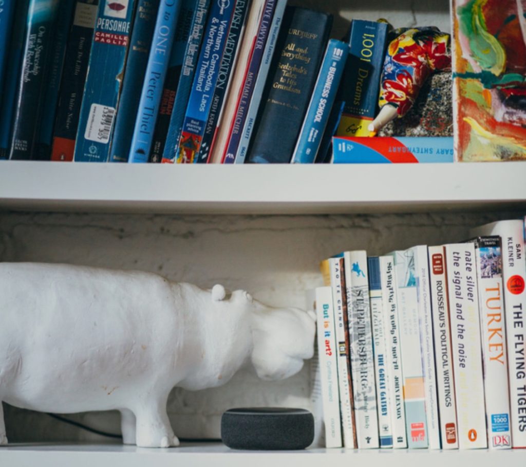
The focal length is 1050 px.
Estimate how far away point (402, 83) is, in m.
1.273
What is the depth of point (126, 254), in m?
1.404
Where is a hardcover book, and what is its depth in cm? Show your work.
Location: (493, 340)
Opposite edges: (487, 237), (500, 447)
Apparent size = √((500 − 487)² + (447 − 237)²) = 210 px
Real size ≈ 24.2 cm
Distance from the camera = focal length × real size / apparent size = 1050 × 24.2 / 210 = 121.0 cm
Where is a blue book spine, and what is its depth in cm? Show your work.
Location: (321, 102)
Opposite edges: (302, 163), (341, 41)
Apparent size = √((341 − 302)² + (163 − 41)²) = 128 px
Real size ≈ 15.2 cm
Distance from the camera = focal length × real size / apparent size = 1050 × 15.2 / 128 = 124.7 cm
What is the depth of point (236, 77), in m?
1.239
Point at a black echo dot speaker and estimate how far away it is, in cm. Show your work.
Location: (267, 428)
Opposite edges: (221, 428), (313, 429)
Apparent size = √((313 − 221)² + (429 − 428)²) = 92 px
Real size ≈ 10.8 cm
Distance from the camera = focal length × real size / apparent size = 1050 × 10.8 / 92 = 123.3 cm
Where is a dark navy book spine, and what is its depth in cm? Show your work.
Location: (290, 84)
Opposite edges: (267, 162), (312, 10)
Apparent size = √((312 − 267)² + (162 − 10)²) = 159 px
Real size ≈ 18.8 cm
Distance from the camera = focal length × real size / apparent size = 1050 × 18.8 / 159 = 124.2 cm
